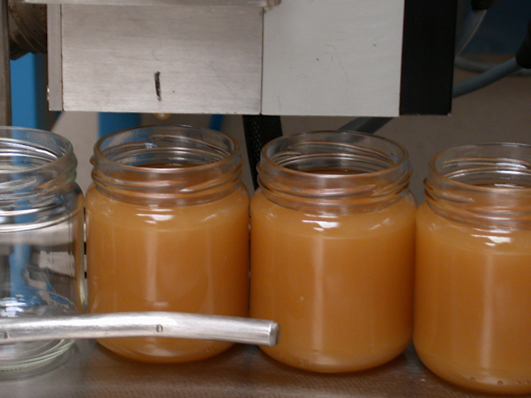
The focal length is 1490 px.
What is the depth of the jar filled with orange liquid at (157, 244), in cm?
66.4
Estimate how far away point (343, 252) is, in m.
0.657
